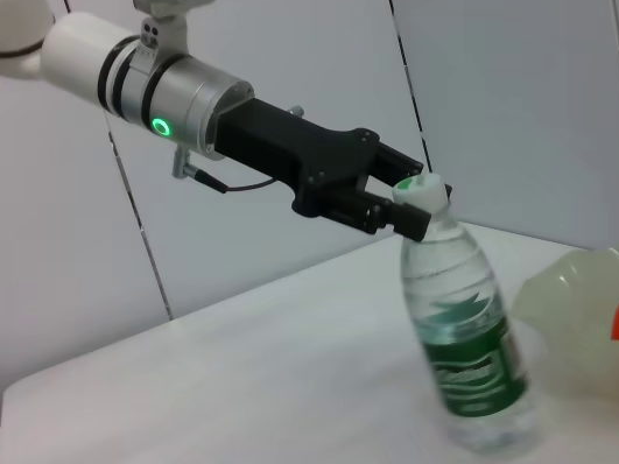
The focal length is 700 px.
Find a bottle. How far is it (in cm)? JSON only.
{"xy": [451, 294], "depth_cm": 44.3}
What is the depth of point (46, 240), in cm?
82.4
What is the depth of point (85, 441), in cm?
61.6
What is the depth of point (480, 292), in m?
0.448
